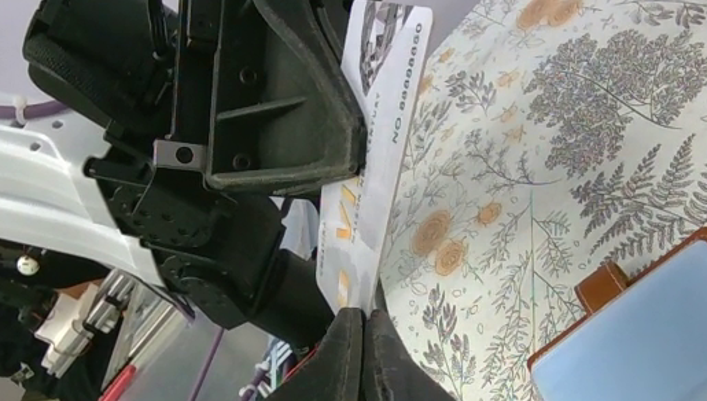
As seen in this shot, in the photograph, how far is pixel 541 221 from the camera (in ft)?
1.140

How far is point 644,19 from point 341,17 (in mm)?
271

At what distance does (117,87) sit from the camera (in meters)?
0.285

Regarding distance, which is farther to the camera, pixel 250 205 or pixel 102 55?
pixel 250 205

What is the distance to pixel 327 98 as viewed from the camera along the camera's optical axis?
15.8cm

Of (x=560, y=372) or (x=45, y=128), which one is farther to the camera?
(x=45, y=128)

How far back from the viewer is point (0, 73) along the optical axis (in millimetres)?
657

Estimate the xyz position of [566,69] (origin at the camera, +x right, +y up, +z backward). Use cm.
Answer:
(15.0, 9.1, -42.1)

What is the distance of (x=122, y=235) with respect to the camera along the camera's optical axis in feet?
1.240

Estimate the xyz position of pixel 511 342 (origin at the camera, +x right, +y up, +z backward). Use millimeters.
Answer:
(84, -76, -310)

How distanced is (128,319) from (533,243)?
0.900 meters

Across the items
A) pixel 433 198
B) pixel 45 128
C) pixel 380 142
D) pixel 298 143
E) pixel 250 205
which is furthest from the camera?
pixel 433 198

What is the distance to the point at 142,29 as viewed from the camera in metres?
0.280

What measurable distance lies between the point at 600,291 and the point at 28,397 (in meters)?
2.504

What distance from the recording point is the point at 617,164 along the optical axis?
12.86 inches

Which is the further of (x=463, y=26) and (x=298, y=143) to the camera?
(x=463, y=26)

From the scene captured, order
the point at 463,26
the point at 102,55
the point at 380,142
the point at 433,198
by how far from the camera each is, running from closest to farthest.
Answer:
the point at 380,142 → the point at 102,55 → the point at 433,198 → the point at 463,26

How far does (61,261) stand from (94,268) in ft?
0.267

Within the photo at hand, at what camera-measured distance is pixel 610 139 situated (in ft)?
1.121

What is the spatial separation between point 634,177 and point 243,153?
0.695 ft

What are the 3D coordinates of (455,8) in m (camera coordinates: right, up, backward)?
(0.112, 0.209, -0.670)

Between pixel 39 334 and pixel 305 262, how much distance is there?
111.4 cm

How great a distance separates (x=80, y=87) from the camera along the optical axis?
0.283 meters
